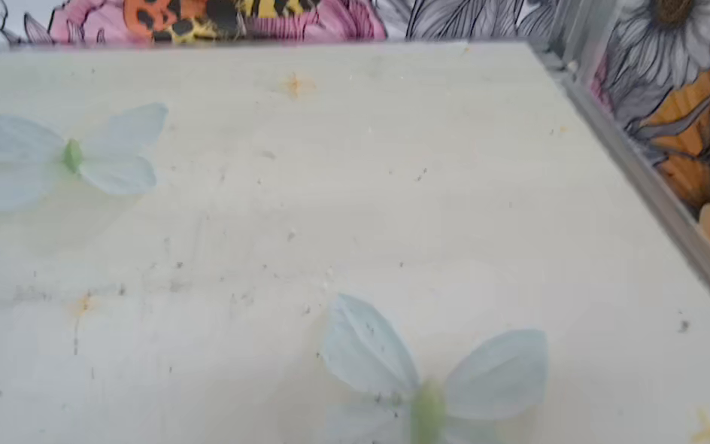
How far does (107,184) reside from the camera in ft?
0.953

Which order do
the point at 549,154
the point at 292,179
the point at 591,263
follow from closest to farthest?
1. the point at 591,263
2. the point at 292,179
3. the point at 549,154

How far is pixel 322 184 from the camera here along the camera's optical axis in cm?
29.8

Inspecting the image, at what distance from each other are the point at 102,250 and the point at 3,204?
0.066m

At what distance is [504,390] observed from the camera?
21.7 cm

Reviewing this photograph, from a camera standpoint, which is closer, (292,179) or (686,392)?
(686,392)

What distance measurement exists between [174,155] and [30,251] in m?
0.088

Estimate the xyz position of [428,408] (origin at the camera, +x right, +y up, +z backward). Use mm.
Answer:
(32, -74, -211)

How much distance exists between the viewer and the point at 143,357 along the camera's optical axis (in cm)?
22.2

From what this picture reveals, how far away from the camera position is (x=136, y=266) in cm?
25.4

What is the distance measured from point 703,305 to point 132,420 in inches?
10.82

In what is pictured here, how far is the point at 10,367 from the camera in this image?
0.218 meters

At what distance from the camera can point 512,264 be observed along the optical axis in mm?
264

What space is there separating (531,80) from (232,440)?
318 mm

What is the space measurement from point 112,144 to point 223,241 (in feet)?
0.344

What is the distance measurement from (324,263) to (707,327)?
0.642 feet

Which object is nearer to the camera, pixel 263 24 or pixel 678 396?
pixel 678 396

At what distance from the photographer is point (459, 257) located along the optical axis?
10.47 inches

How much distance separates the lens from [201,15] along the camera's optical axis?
1.375 feet

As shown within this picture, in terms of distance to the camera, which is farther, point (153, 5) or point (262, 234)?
point (153, 5)

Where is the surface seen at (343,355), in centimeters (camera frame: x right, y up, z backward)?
(-0.5, -5.6, -22.6)

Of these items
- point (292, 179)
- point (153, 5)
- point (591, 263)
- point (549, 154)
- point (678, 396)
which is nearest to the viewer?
point (678, 396)

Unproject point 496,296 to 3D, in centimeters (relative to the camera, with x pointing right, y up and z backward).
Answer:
(7.2, -3.6, -25.0)
